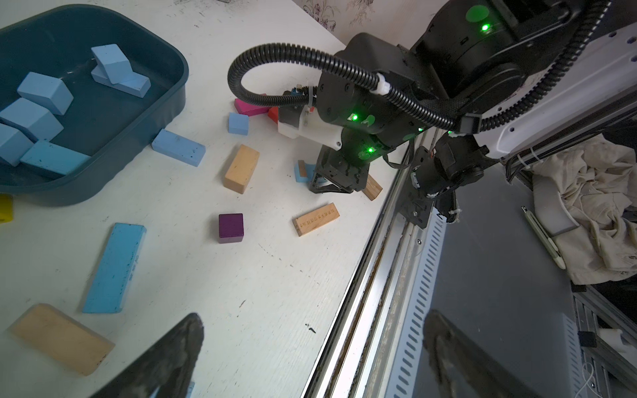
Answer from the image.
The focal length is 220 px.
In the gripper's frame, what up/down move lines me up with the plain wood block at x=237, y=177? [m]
0.032 down
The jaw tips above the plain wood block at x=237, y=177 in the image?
no
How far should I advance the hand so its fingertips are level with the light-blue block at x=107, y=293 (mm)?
100
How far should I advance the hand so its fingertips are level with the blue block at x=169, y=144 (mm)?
246
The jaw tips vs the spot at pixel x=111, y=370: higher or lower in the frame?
higher
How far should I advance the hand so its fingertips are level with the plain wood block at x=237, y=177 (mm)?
228
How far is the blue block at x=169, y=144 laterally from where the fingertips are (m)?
0.202 left
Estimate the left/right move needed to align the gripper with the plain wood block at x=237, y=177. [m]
0.108 left
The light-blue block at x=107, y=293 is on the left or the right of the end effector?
left
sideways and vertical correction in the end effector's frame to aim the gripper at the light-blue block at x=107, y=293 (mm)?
213 left, then 99 down
